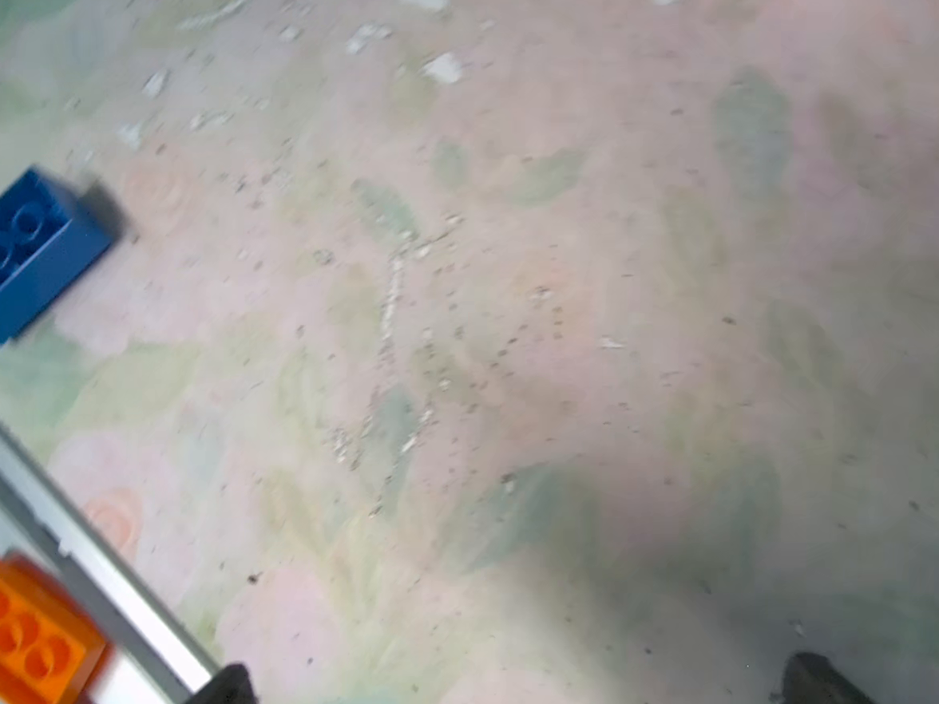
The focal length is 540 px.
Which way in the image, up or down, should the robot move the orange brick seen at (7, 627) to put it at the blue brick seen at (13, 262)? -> up
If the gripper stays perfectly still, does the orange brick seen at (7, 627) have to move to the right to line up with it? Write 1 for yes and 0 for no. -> 1
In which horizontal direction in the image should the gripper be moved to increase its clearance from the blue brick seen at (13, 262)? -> right
